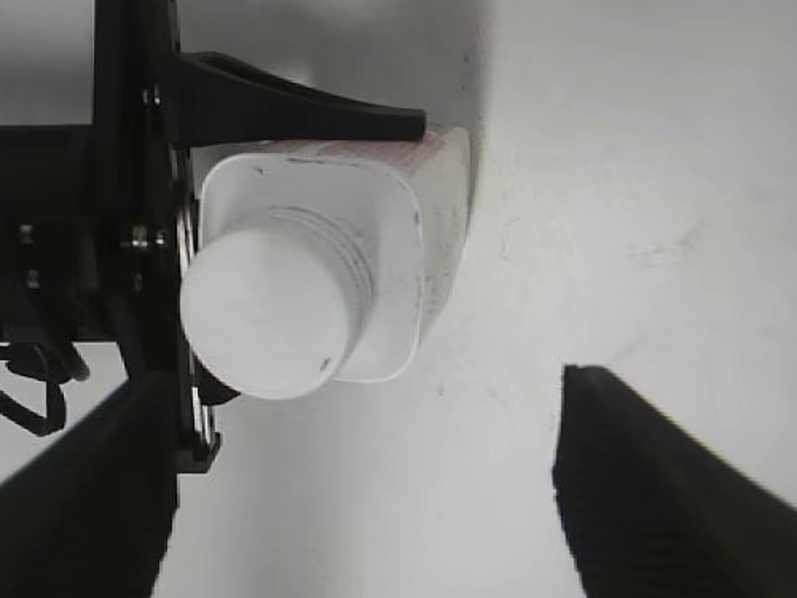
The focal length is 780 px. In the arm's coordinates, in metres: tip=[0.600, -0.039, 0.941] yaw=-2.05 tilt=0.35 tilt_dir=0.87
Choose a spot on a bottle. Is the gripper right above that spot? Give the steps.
Bottle: pixel (319, 276)
Where the gripper would land: (517, 185)
Gap right in the image ≈ -0.023 m
Gap up in the image ≈ 0.008 m (measured parallel to the ground, though from here the point appears below the landing spot)
Image right, in the arm's axes = (cos(yaw), sin(yaw)) = (cos(-2.05), sin(-2.05)) = (-0.461, -0.887)
Image up, in the arm's axes = (-sin(yaw), cos(yaw)) = (0.887, -0.461)
Move = gap right * image right + gap up * image up = -0.023 * (-0.461, -0.887) + 0.008 * (0.887, -0.461) = (0.018, 0.017) m
Goal = tip + move = (0.600, -0.039) + (0.018, 0.017) = (0.618, -0.022) m
Distance to move = sqrt(0.018^2 + 0.017^2) = 0.025 m
Lined up (within 0.02 m)? 0.025 >= 0.02, so no
